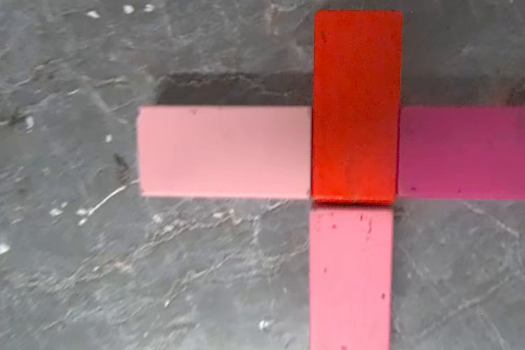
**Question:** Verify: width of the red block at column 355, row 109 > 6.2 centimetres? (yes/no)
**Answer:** no

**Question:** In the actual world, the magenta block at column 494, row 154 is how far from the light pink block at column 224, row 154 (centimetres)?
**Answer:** Just about 9.1 centimetres.

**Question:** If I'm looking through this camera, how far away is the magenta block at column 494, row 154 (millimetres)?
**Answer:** The magenta block at column 494, row 154 sits about 155 millimetres away.

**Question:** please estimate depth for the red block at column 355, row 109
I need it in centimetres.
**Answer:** Estimated at 15.5 centimetres.

